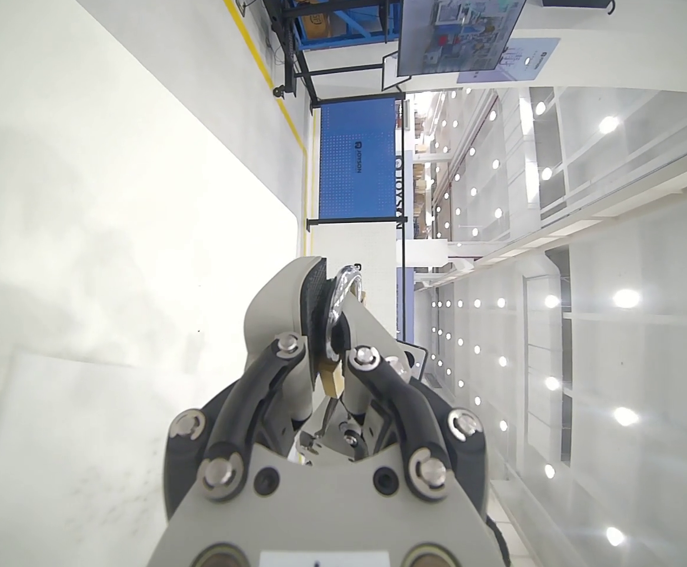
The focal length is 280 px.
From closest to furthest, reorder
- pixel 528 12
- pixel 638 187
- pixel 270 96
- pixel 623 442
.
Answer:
pixel 270 96 → pixel 528 12 → pixel 638 187 → pixel 623 442

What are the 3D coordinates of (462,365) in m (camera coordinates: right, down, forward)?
(3.609, 2.498, 8.592)

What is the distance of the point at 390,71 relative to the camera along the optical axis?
2.564 metres

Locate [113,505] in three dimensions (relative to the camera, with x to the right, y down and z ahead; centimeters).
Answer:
(-20.5, 19.8, 22.3)

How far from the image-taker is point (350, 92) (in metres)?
3.324

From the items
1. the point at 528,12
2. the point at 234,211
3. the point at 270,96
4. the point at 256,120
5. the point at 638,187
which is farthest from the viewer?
the point at 638,187

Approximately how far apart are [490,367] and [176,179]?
29.619 feet

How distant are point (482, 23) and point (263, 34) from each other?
1.602 m

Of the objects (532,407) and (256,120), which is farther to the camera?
(532,407)

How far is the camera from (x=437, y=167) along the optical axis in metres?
7.729

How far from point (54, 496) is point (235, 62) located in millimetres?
2176

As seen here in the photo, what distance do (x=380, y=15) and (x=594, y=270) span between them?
6.409 metres

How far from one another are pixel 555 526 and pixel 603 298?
5105mm

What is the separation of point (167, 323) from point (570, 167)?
7.470m

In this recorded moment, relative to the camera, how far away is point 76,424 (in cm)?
19.6

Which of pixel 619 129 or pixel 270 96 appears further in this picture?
pixel 619 129

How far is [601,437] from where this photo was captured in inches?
209.62

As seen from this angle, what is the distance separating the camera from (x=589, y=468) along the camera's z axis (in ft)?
17.864

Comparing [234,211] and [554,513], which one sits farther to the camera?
[554,513]

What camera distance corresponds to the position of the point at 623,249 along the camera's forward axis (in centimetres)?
522.4

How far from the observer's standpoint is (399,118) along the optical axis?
3379 millimetres

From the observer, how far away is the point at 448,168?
25.264 feet

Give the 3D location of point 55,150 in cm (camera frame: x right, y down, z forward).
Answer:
(-20.0, -9.2, 17.5)
